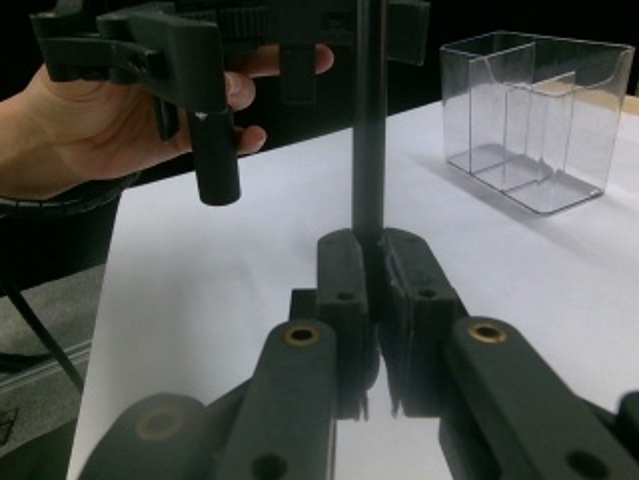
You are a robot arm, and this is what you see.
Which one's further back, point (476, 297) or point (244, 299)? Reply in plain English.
Point (244, 299), I'd say.

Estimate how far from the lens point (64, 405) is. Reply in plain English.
Its depth is about 1205 millimetres.

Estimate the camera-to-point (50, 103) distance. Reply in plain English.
It's roughly 207 millimetres from the lens.

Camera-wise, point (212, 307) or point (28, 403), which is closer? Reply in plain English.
Looks like point (212, 307).

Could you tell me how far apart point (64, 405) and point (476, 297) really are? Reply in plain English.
About 1312 millimetres.

